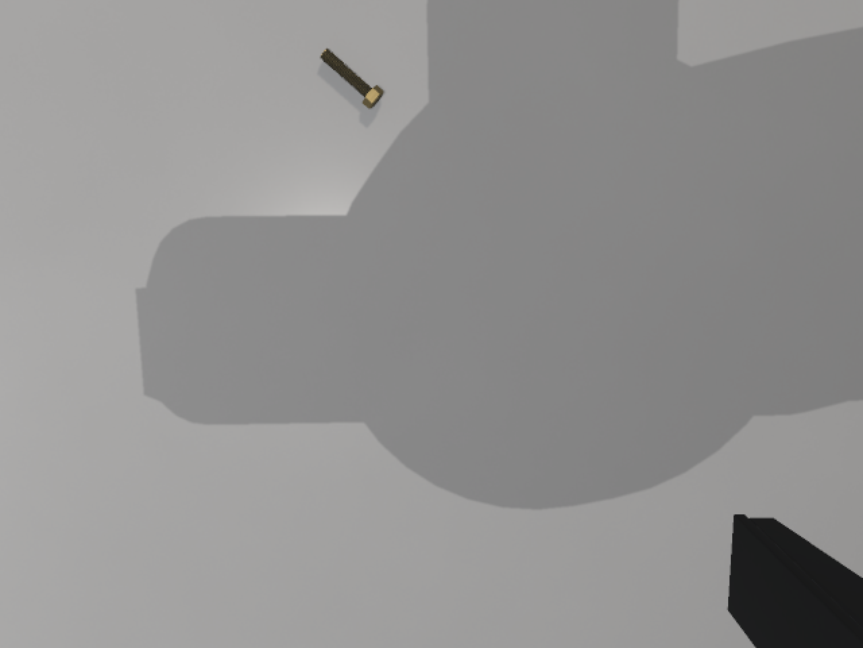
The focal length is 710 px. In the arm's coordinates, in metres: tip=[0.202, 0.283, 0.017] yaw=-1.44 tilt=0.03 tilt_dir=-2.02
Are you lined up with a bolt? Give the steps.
Bolt: at (353, 80)
Going straight down, the gripper lands at: (382, 397)
Gap right in the image: about -0.005 m
Gap up in the image: about 0.076 m
Image right, in the arm's axes = (cos(yaw), sin(yaw)) = (cos(-1.44), sin(-1.44)) = (0.130, -0.991)
Image up, in the arm's axes = (-sin(yaw), cos(yaw)) = (0.991, 0.130)
Move = gap right * image right + gap up * image up = -0.005 * (0.130, -0.991) + 0.076 * (0.991, 0.130) = (0.075, 0.015) m
Target = tip + move = (0.202, 0.283) + (0.075, 0.015) = (0.277, 0.298) m
Distance to move = sqrt(0.075^2 + 0.015^2) = 0.076 m
Lined up (within 0.02 m)? 0.076 >= 0.02, so no
